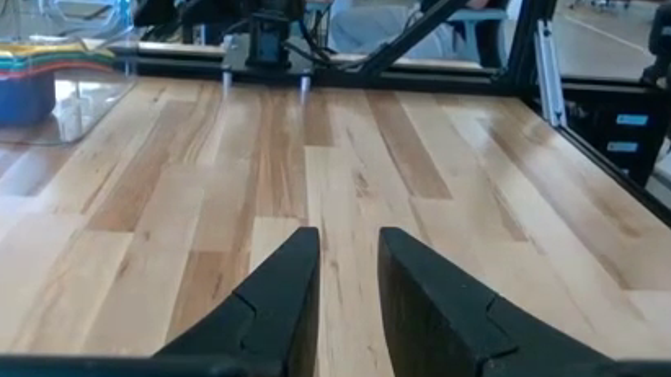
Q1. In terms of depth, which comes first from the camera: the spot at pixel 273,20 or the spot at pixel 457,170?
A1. The spot at pixel 457,170.

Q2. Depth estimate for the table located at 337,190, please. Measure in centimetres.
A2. ~48.1 cm.

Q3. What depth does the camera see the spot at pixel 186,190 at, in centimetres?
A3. ~45.5 cm.

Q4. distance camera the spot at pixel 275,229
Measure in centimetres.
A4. ~41.7 cm.

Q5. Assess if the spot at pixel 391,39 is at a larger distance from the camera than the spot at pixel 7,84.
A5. Yes.

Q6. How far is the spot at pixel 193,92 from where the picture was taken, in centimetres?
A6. ~67.8 cm.

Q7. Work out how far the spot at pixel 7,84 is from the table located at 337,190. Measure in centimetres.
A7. ~31.5 cm.

